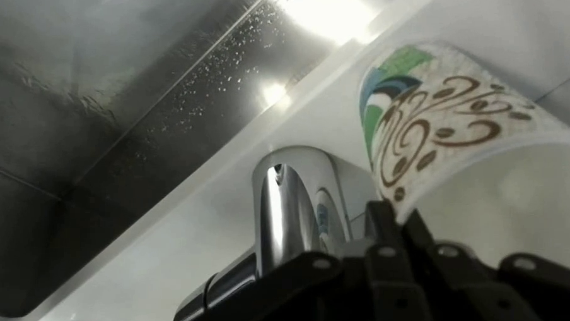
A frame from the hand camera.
Question: Depth reading at the cup seen at (x=434, y=120), in centimetres? Format: JSON
Answer: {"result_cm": 16.5}

Question: Depth reading at the chrome tap seen at (x=280, y=208), in centimetres? Format: JSON
Answer: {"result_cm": 25.1}

Question: Depth reading at the spot at pixel (x=273, y=162), in centimetres? Format: JSON
Answer: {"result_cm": 27.3}

Question: Depth reading at the spot at pixel (x=75, y=284), in centimetres? Format: JSON
Answer: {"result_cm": 35.1}

Question: Depth reading at the spot at pixel (x=74, y=71), in centimetres? Format: JSON
Answer: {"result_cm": 43.2}

Question: Depth reading at the spot at pixel (x=11, y=133), in centimetres? Format: JSON
Answer: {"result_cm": 46.4}

Question: The spot at pixel (x=0, y=109) is it farther from camera than the spot at pixel (x=535, y=260)? Format: JSON
Answer: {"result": true}

